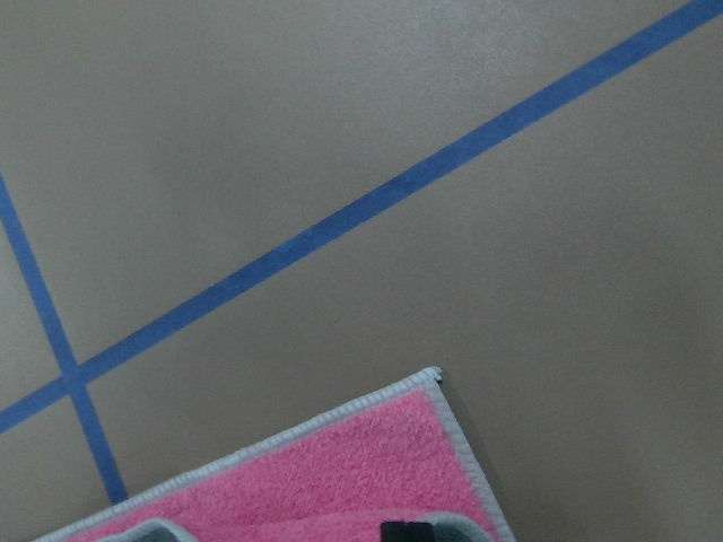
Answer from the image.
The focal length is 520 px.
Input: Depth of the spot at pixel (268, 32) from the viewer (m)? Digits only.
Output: 0.241
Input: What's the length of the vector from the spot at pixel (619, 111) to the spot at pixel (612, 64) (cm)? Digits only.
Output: 1.9
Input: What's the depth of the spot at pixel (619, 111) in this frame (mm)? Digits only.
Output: 201
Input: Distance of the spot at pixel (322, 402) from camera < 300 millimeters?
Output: Yep
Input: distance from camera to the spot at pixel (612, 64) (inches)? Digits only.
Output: 8.0
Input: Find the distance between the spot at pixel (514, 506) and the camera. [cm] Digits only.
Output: 20.0
